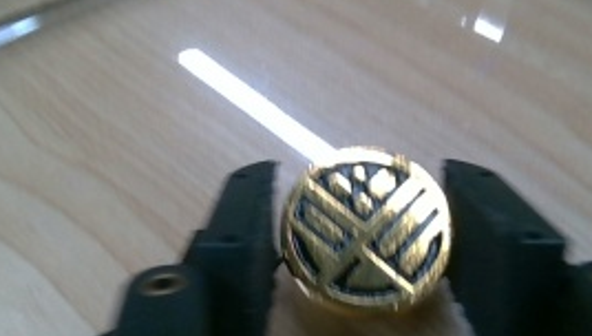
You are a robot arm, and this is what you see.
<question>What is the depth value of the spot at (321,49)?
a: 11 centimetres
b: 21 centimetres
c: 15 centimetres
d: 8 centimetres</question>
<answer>c: 15 centimetres</answer>
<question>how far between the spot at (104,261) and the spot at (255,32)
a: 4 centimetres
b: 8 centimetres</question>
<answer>b: 8 centimetres</answer>
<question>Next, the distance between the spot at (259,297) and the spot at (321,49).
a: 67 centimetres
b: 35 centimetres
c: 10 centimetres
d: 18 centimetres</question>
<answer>c: 10 centimetres</answer>
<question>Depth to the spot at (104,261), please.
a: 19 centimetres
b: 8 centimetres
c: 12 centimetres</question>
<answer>c: 12 centimetres</answer>
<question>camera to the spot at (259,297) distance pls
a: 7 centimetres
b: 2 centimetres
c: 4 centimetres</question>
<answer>a: 7 centimetres</answer>
